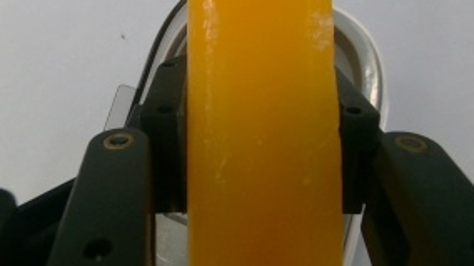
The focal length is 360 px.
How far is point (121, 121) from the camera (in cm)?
10.1
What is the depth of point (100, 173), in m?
0.066
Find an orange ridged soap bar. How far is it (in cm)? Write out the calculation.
Location: (266, 216)
Opposite edges: (187, 97), (336, 97)
Span in the image = 336 − 187 = 149 px
True span ≈ 3.3 cm
Depth = focal length × true span ÷ span in the image = 360 × 3.3 ÷ 149 = 8.0 cm
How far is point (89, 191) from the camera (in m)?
0.061
